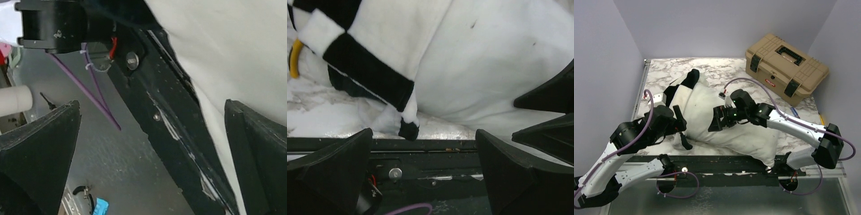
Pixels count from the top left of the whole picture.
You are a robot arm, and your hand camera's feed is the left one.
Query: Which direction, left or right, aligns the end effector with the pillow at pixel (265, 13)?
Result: Right.
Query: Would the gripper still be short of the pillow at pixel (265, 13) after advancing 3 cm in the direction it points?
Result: No.
